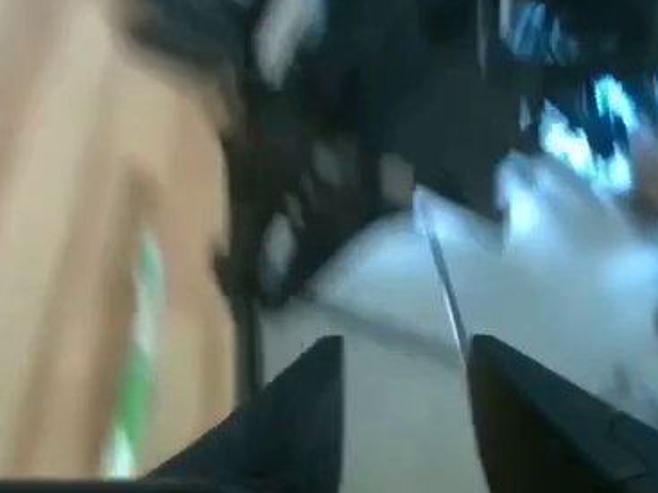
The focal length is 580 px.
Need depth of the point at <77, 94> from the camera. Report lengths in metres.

It's 0.395m away.

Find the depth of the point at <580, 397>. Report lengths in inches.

Roughly 3.0in from the viewpoint.

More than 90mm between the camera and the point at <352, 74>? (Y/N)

Y

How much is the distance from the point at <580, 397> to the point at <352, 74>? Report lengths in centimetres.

Looks like 17.0cm.

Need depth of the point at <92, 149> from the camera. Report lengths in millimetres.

Approximately 373mm.

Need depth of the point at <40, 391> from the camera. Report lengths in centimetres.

26.6cm, roughly.

